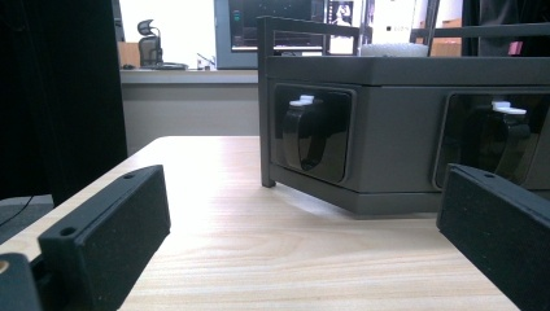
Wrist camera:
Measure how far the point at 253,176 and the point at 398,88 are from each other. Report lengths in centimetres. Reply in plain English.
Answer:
In the real scene, the point at 253,176 and the point at 398,88 are separated by 19.4 cm, point to point.
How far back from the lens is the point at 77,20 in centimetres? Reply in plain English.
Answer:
From the viewpoint of this photo, the point at 77,20 is 115.6 cm away.
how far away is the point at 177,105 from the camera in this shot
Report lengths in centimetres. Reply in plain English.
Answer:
The point at 177,105 sits 159.6 cm from the camera.
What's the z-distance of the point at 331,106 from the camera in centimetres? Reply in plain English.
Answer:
The distance between the lens and the point at 331,106 is 22.5 cm.
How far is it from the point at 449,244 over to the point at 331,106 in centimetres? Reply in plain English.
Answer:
The estimated distance from the point at 331,106 to the point at 449,244 is 13.6 cm.
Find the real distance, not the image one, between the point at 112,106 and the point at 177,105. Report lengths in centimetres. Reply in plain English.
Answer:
A string stretched from the point at 112,106 to the point at 177,105 would measure 39.0 cm.
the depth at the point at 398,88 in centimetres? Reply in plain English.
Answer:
The camera depth at the point at 398,88 is 20.3 cm.
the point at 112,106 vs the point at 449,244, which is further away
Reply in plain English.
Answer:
Checking the point at 112,106 against the point at 449,244, the farther from the camera turns out to be the point at 112,106.
